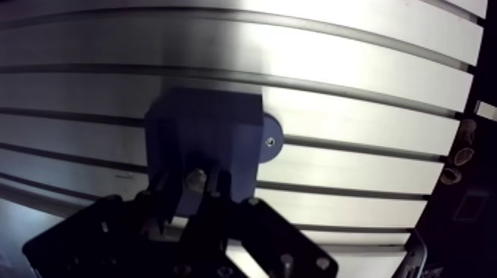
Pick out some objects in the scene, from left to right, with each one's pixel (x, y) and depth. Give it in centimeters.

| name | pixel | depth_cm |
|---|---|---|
| silver metal bolt | [322, 263] | 9.0 |
| brown round object | [449, 175] | 123.8 |
| brown round object | [463, 155] | 114.6 |
| brown round object | [467, 127] | 115.0 |

